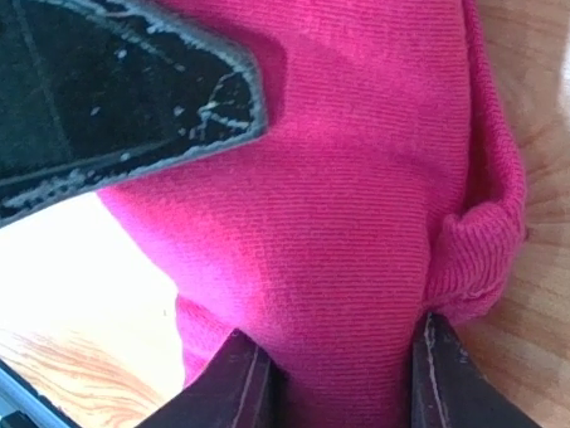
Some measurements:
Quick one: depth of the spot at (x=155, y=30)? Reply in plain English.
Looks like 10.2 centimetres.
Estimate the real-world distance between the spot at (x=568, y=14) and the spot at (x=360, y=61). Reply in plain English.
Roughly 3.6 centimetres in a straight line.
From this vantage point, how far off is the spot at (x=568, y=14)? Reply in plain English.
12.6 centimetres or so.
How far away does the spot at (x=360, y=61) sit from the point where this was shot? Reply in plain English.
It's about 11.7 centimetres away.
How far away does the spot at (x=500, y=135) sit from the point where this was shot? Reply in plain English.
It's 13.4 centimetres away.
